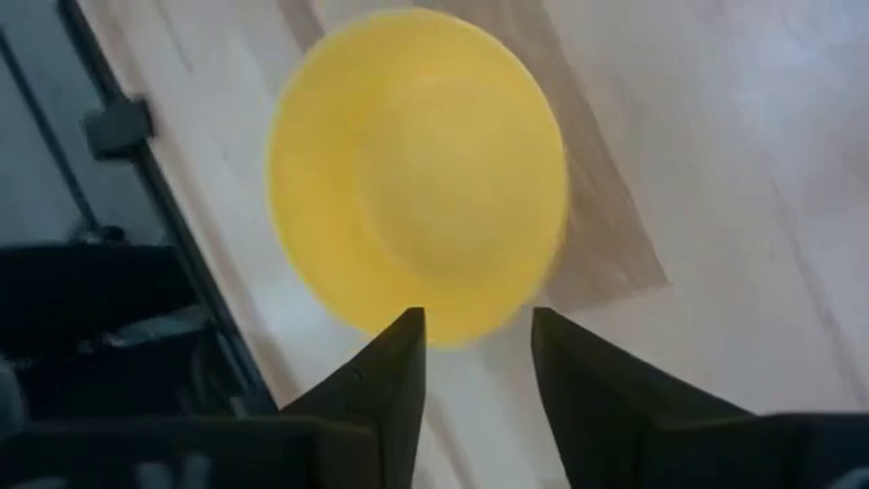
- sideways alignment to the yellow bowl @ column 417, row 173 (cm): left by 1.9
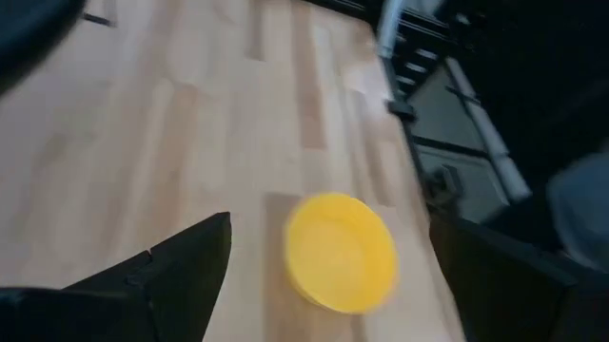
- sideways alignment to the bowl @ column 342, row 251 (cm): right by 2.8
